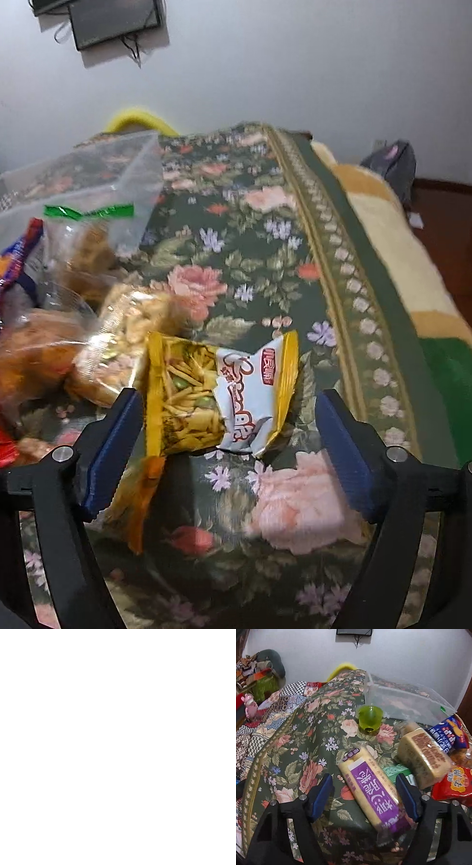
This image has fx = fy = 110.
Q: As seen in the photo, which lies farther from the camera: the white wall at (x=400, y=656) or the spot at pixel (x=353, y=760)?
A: the white wall at (x=400, y=656)
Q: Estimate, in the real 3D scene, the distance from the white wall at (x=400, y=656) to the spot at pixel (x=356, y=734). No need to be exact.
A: 1476 mm
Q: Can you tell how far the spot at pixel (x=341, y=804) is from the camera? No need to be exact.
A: 119 mm
